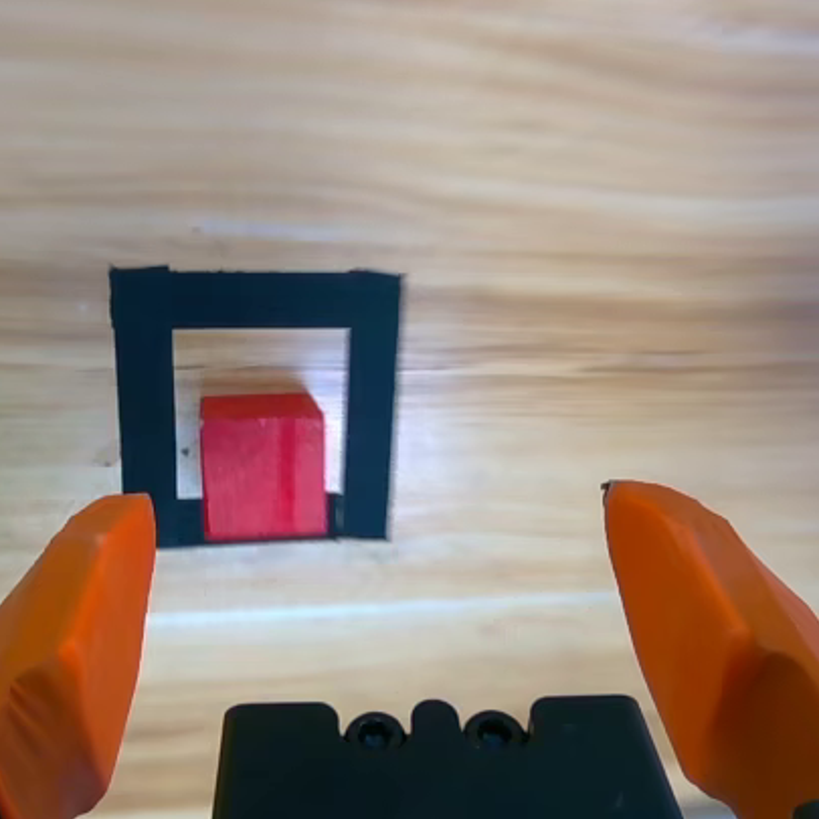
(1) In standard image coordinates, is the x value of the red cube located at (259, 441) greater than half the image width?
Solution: no
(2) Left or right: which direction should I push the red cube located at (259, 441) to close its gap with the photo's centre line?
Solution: right
